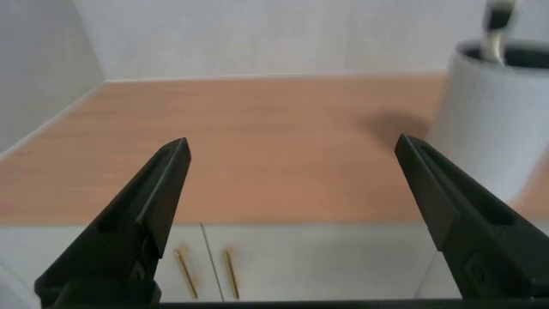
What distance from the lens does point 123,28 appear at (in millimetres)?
815

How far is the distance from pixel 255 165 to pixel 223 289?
24.9 cm

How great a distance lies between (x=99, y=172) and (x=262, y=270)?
34.4 cm

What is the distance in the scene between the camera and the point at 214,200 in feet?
1.431

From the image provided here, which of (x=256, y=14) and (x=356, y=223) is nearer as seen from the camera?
(x=356, y=223)

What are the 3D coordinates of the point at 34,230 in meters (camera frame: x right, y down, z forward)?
(-0.364, 0.112, 0.424)

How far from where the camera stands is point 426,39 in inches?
32.67

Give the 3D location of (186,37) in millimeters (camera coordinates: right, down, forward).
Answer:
(-255, -356, 828)

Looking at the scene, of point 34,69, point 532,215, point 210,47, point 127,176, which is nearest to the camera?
point 532,215

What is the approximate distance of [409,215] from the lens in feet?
1.302

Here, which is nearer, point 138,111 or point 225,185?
point 225,185

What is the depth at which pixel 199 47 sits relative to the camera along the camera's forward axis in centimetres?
84.4

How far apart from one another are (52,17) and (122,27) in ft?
0.533

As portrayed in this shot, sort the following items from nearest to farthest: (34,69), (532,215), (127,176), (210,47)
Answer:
(532,215) → (127,176) → (34,69) → (210,47)

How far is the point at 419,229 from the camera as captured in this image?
0.421 m

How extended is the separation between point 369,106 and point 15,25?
32.39 inches

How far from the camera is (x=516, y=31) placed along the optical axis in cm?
82.0

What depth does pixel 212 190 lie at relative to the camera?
455 mm

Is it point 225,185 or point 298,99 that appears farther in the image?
point 298,99

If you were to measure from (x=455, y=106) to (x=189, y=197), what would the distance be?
1.331 ft

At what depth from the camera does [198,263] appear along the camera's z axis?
18.70 inches

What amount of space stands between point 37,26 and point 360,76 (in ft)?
2.819

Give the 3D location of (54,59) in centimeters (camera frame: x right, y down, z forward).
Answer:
(-55.7, -24.9, 70.8)
